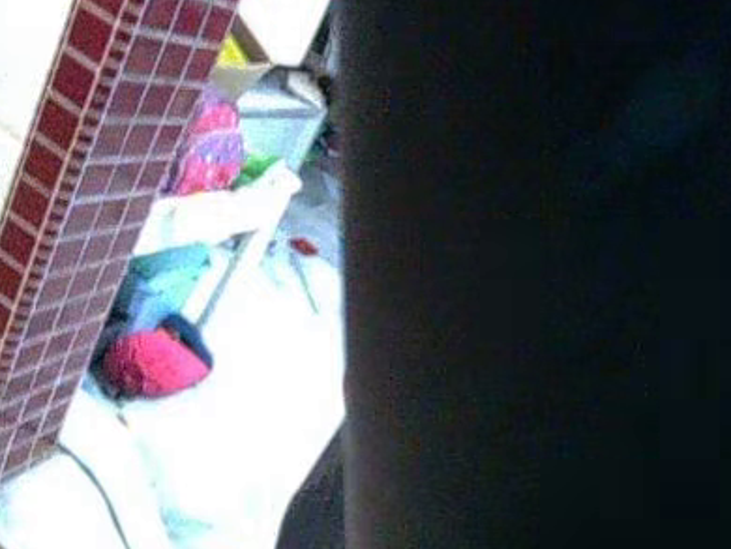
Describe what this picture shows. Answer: A tilted, overexposed view of a room with a tiled surface on the left, some colorful items on and around a pale shelf-like structure, and a large dark shape blocking the right side.
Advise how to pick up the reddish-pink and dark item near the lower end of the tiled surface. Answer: Grip it gently around its sides, since it may be soft, and lift it slowly.
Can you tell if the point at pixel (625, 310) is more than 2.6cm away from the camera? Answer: yes
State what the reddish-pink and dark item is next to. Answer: The tiled surface
